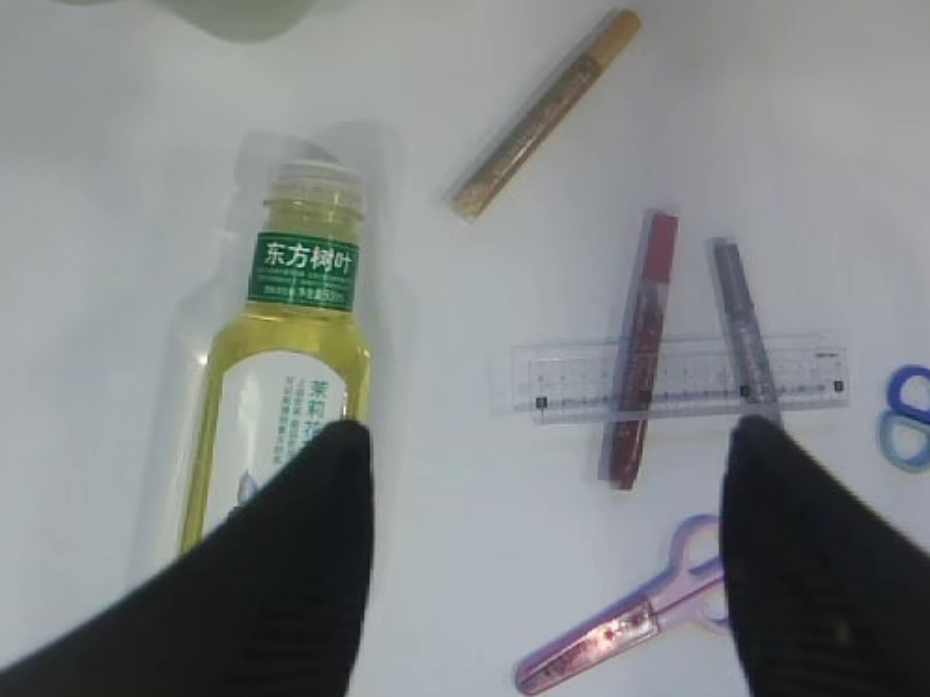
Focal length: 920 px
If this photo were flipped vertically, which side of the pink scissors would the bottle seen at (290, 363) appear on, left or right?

Left.

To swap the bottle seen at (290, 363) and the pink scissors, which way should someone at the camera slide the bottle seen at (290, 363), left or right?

Right.

